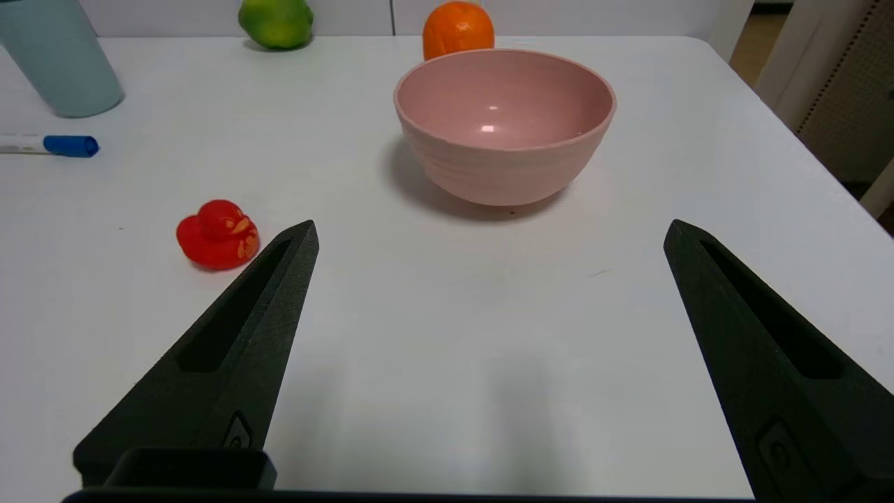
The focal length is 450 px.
- What is the true 3D distance from the marker at (17, 144) to the grey-blue cylindrical cup at (47, 35)?
- About 9.9 cm apart.
- What's the bowl's width?
- That'd be about 12.8 cm.
